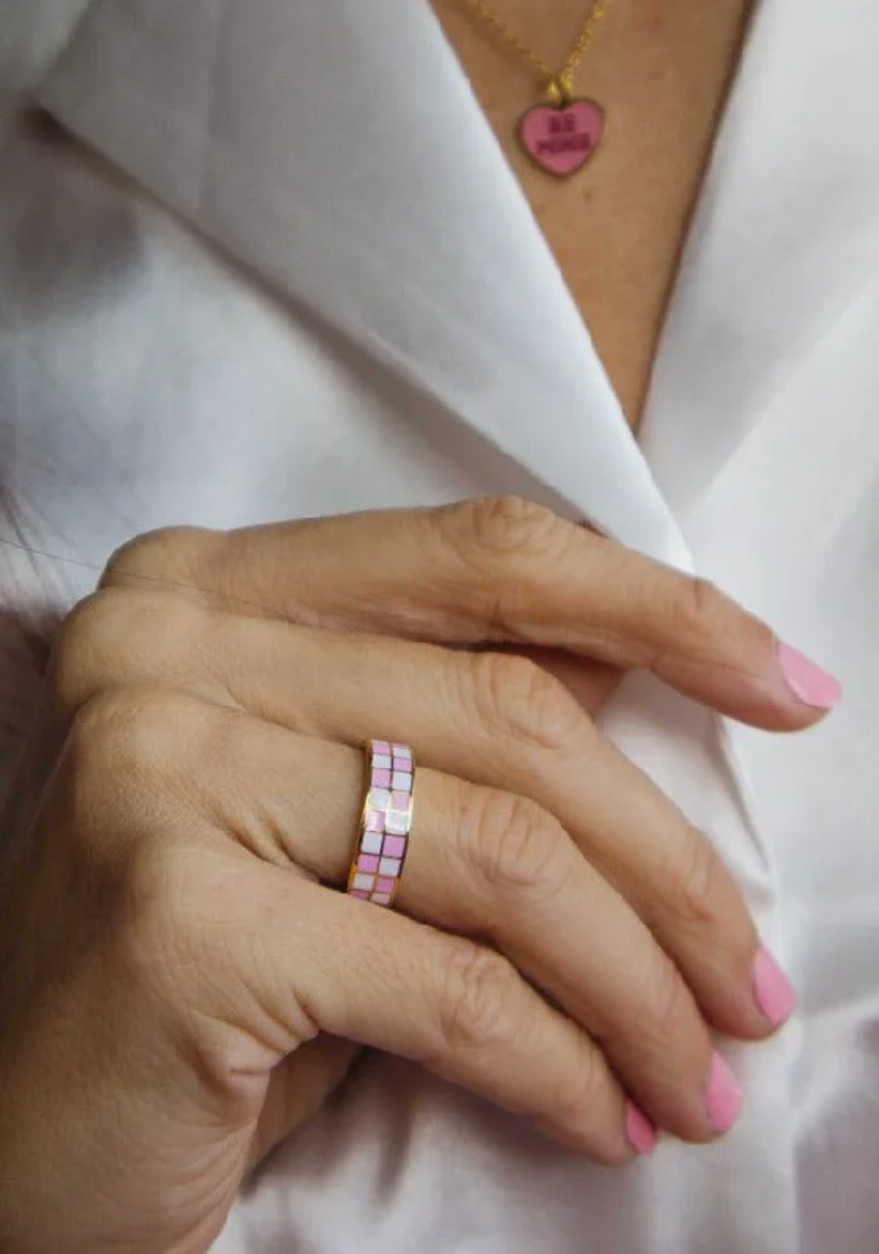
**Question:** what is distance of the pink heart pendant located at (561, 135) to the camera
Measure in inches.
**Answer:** About 9.4 in.

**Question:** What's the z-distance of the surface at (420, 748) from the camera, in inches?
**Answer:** About 7.3 in.

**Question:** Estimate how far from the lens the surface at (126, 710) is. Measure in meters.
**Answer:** About 0.183 m.

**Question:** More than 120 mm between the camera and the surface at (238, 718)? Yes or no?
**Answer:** Yes.

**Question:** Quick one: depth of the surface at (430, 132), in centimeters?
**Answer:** About 21.6 cm.

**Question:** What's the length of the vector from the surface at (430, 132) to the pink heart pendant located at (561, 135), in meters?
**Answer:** About 0.029 m.

